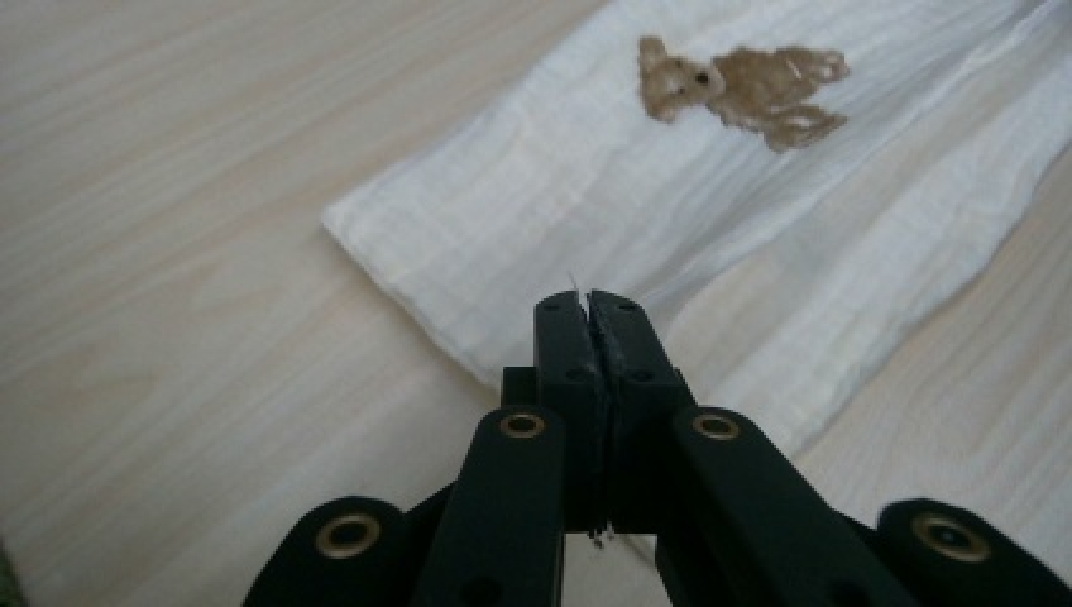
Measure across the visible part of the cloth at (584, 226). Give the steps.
Real span ≈ 22.5 cm
Edge pixels: (327, 226), (1010, 226)
Apparent span = 1010 − 327 = 683 px
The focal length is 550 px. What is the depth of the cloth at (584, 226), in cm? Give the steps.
Distance = focal length × real span / apparent span = 550 × 22.5 / 683 = 18.1 cm
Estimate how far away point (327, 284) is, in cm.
17.2
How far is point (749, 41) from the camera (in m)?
0.219
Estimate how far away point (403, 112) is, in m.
0.203
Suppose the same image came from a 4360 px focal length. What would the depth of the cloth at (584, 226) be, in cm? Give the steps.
Distance = focal length × real span / apparent span = 4360 × 22.5 / 683 = 143.6 cm
